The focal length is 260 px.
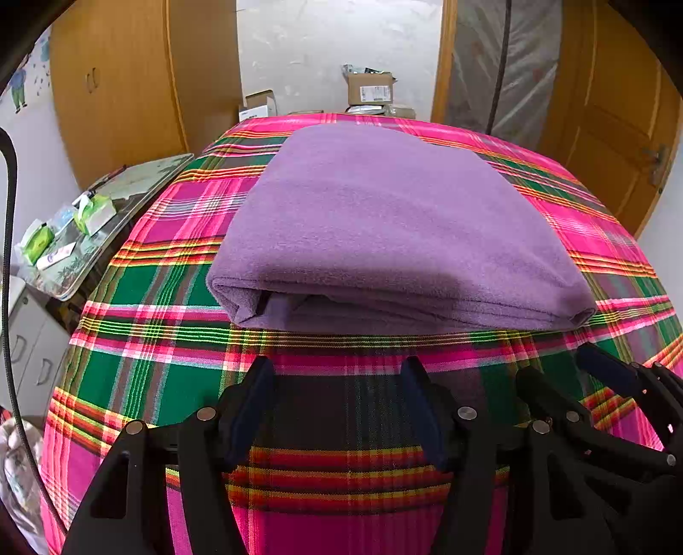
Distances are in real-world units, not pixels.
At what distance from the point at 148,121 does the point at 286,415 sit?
1.136 m

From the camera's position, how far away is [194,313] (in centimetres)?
14.0

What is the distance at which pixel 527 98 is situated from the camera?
3.102 ft

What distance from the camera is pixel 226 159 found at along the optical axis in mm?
278

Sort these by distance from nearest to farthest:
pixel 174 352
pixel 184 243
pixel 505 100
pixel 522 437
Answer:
pixel 522 437
pixel 174 352
pixel 184 243
pixel 505 100

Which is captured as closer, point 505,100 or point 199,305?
point 199,305

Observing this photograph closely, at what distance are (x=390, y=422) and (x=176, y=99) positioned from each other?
1076mm

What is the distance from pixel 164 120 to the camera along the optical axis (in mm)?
678

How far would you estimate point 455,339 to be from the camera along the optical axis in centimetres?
13.2

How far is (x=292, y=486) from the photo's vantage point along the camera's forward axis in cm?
9.0

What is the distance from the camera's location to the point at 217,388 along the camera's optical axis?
113mm

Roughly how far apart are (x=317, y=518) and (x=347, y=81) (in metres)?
1.265

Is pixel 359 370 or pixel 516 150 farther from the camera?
pixel 516 150

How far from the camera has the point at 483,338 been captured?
133 mm

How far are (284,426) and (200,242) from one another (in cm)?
14.5

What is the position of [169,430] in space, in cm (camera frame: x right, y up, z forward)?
(-5.6, -4.6, 6.6)

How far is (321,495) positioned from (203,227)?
19.8 centimetres

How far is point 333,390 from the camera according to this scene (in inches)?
4.64

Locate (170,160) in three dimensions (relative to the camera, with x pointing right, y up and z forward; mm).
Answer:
(-538, 411, 654)

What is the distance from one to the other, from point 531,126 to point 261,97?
1.544 m

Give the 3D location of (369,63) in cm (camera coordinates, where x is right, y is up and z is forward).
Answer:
(13.1, 101.7, 88.3)

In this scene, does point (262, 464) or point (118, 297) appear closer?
point (262, 464)

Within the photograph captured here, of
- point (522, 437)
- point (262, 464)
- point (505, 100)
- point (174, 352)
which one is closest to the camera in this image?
point (522, 437)
